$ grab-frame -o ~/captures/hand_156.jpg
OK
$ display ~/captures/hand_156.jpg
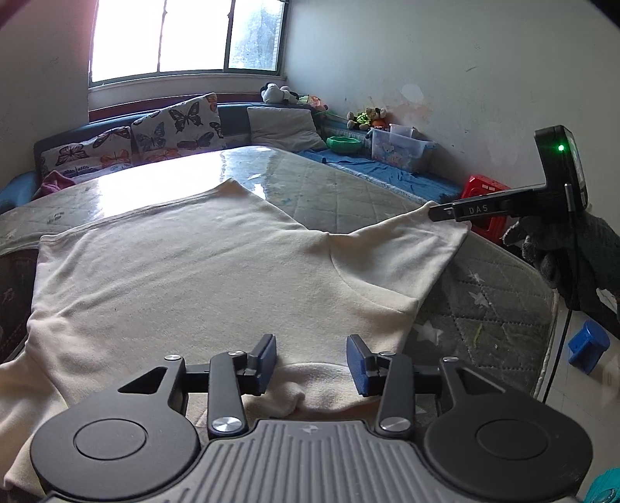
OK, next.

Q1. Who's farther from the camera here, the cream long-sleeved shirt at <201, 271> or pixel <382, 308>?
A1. The cream long-sleeved shirt at <201, 271> is further away.

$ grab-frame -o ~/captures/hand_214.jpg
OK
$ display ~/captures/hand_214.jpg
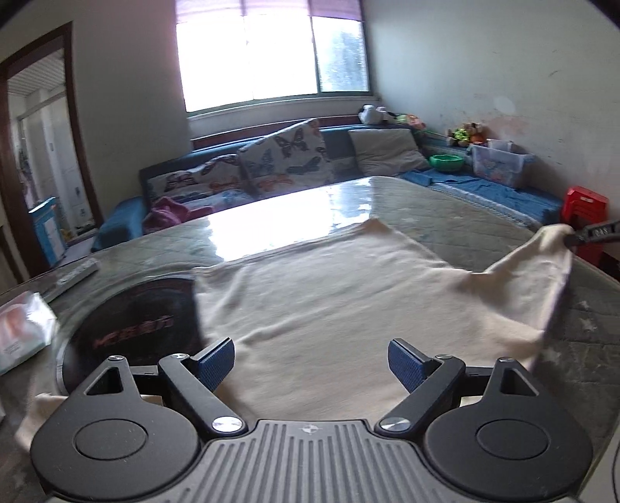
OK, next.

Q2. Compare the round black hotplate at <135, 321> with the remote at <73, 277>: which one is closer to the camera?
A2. The round black hotplate is in front.

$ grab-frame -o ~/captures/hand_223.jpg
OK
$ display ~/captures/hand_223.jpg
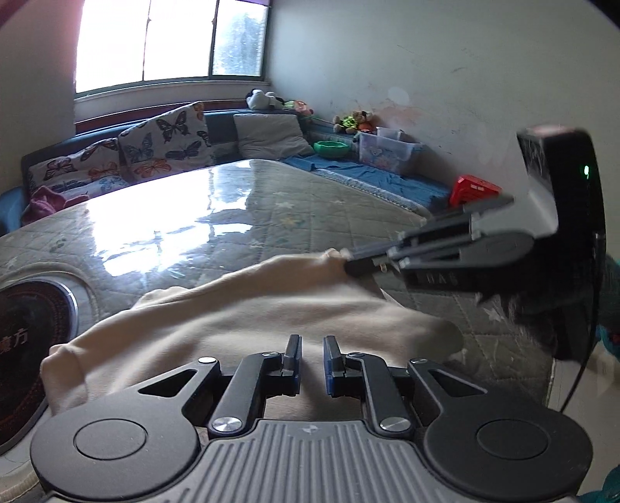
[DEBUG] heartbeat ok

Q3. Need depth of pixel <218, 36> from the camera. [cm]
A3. Approximately 205.0 centimetres.

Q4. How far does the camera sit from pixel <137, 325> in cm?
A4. Looks like 16.7 centimetres.

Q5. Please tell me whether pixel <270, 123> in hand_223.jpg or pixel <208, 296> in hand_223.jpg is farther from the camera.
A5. pixel <270, 123> in hand_223.jpg

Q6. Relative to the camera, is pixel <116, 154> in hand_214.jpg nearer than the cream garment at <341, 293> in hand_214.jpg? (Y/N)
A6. N.

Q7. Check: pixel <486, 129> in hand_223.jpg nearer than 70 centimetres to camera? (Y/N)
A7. N.

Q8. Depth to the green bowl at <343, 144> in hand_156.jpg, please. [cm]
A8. The depth is 197.1 centimetres.

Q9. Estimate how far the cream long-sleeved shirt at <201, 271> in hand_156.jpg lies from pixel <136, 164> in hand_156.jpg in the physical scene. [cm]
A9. Looks like 165.3 centimetres.

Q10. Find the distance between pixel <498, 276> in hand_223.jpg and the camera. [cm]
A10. 12.0 centimetres.

